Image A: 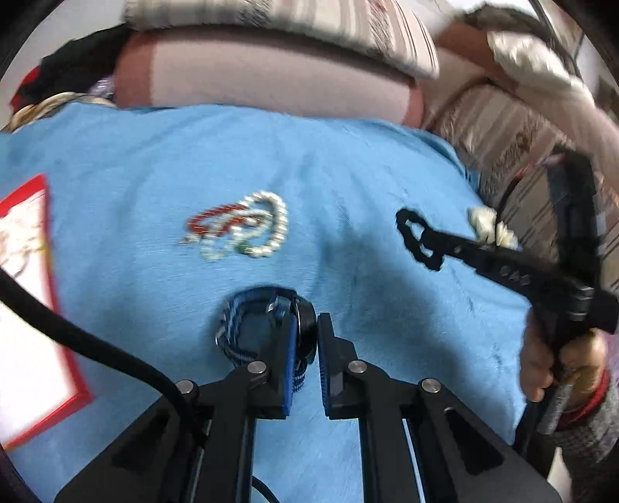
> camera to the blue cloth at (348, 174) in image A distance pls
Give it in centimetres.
Around 32.5 centimeters.
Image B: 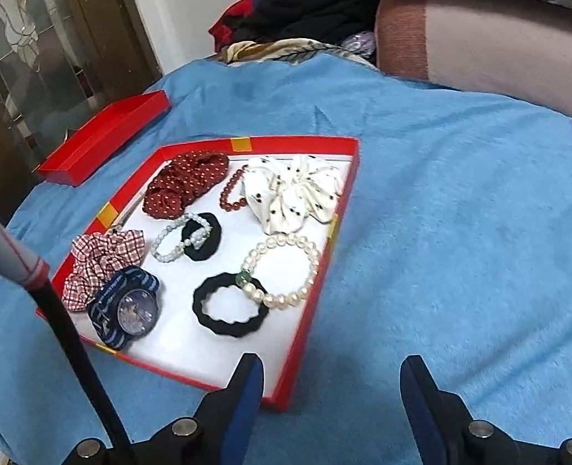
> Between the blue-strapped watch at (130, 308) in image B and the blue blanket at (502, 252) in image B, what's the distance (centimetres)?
Around 29.2 centimeters.
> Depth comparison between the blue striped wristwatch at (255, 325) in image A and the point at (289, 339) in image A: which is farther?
The blue striped wristwatch at (255, 325) in image A.
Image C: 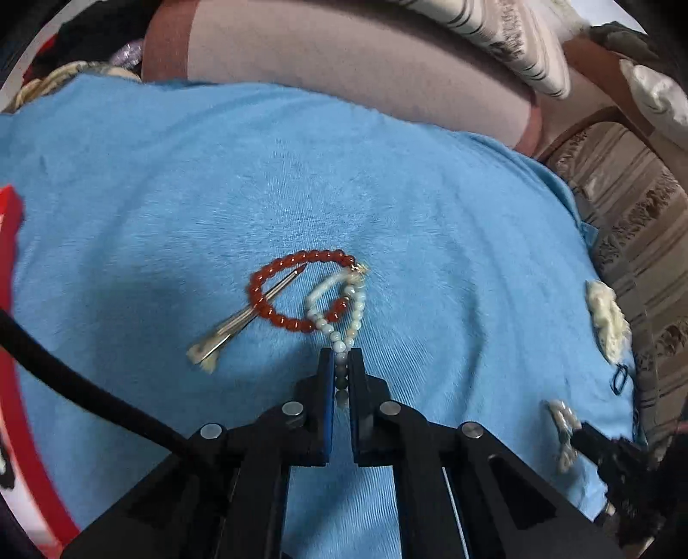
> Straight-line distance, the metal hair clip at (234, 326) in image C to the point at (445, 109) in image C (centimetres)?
Around 46.3 centimeters.
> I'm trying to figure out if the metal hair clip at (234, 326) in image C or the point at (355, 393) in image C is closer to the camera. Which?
The point at (355, 393) in image C.
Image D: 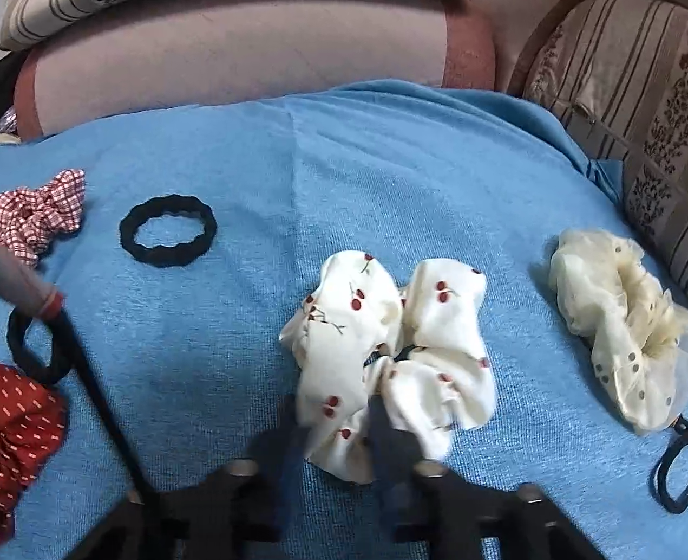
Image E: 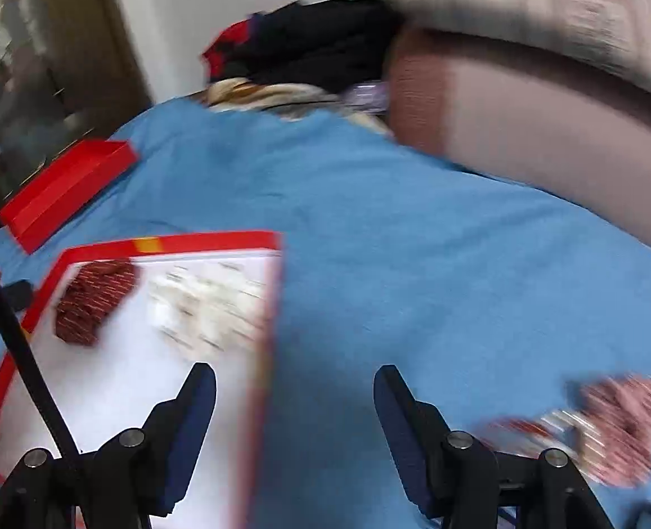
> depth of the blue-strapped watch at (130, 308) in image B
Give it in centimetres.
Around 23.4 centimeters.
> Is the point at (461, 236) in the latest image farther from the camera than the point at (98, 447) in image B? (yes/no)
Yes.
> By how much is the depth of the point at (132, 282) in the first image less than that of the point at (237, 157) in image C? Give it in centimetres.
2.6 centimeters.
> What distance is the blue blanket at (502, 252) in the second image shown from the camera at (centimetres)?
Around 22.9 centimeters.
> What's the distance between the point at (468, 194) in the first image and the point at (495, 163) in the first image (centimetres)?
Around 15.2 centimeters.
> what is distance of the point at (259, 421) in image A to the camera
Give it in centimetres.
Around 13.1 centimeters.
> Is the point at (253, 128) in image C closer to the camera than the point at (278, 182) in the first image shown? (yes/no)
Yes.
